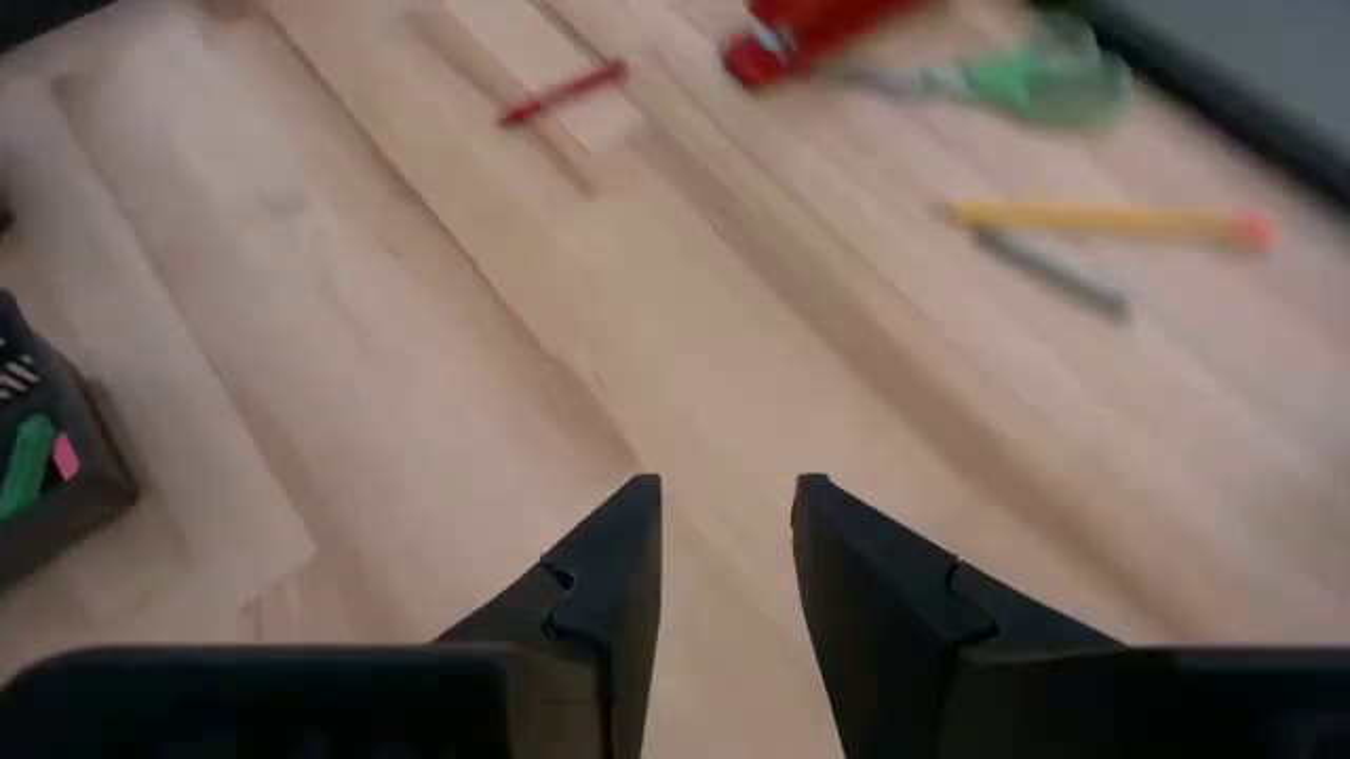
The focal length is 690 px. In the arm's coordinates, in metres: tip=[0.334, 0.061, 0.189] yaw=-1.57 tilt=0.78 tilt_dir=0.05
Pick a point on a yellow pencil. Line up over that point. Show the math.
Yellow pencil: pixel (1245, 228)
Going straight down, the gripper lands at: (718, 617)
Gap right in the picture: about 0.293 m
Gap up in the picture: about 0.202 m
Picture right, in the arm's axes = (cos(yaw), sin(yaw)) = (cos(-1.57), sin(-1.57)) = (0.001, -1.000)
Picture up, in the arm's axes = (-sin(yaw), cos(yaw)) = (1.000, 0.001)
Move = gap right * picture right + gap up * picture up = 0.293 * (0.001, -1.000) + 0.202 * (1.000, 0.001) = (0.202, -0.293) m
Goal = tip + move = (0.334, 0.061) + (0.202, -0.293) = (0.536, -0.232) m
Length of the move = sqrt(0.202^2 + (-0.293)^2) = 0.356 m
Lined up before moving (within 0.02 m)? 0.356 >= 0.02, so no
